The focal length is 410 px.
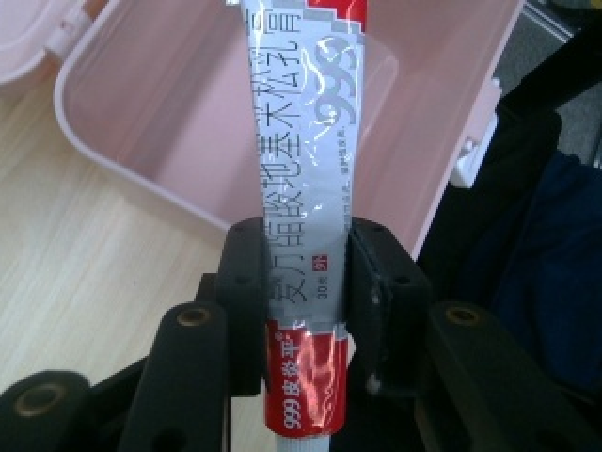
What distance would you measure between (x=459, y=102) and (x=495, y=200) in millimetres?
229

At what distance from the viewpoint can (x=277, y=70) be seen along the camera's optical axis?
0.086m

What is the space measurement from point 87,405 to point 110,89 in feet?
0.605

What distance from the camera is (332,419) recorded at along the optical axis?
0.100 m

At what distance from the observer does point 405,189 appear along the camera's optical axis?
220 millimetres

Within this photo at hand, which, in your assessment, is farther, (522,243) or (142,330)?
(522,243)

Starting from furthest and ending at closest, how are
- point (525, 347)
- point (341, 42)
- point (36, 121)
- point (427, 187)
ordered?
point (525, 347)
point (36, 121)
point (427, 187)
point (341, 42)

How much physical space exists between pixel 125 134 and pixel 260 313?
229 mm

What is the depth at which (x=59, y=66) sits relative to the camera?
0.146m

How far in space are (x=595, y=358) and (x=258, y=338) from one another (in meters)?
0.386

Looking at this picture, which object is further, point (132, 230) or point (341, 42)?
point (132, 230)

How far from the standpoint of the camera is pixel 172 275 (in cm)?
26.8

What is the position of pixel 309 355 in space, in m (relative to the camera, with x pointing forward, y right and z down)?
(0.097, 0.002, 0.031)

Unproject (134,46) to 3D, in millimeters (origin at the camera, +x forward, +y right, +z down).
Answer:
(199, -84, -91)

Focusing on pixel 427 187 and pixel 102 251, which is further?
pixel 102 251

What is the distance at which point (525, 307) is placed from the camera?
0.373 meters

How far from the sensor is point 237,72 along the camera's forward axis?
0.293 meters

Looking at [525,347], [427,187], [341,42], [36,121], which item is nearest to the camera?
[341,42]

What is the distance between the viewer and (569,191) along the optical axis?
417 millimetres

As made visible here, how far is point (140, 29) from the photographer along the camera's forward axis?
0.640 feet

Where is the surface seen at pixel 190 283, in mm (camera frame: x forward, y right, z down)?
(272, -75, 39)

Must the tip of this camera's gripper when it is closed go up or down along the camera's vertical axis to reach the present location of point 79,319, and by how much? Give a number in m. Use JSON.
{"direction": "down", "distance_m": 0.051}

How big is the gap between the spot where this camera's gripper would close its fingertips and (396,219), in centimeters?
11.0

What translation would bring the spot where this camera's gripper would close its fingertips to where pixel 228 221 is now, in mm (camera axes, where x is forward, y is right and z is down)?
(168, -51, -11)

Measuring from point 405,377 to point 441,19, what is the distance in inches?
10.72

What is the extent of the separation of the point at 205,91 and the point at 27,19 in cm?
13.0

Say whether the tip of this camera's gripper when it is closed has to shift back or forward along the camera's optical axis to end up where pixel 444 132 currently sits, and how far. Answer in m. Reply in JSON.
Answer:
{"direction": "forward", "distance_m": 0.097}
